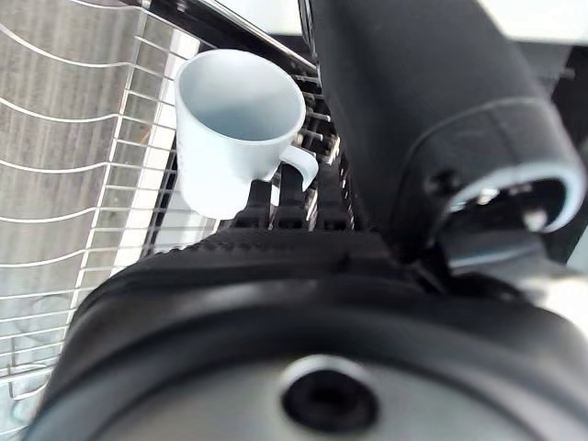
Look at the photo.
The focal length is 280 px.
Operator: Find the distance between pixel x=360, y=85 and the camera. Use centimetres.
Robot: 6.5
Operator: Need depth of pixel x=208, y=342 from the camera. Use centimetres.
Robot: 4.7
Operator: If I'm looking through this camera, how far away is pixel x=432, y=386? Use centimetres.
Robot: 4.0
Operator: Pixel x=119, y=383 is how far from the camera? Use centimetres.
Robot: 4.4
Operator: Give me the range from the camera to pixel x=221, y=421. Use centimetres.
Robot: 3.9
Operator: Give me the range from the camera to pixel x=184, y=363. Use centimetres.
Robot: 4.5
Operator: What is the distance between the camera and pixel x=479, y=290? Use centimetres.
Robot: 5.1
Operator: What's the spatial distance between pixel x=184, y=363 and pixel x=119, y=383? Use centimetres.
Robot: 1.0
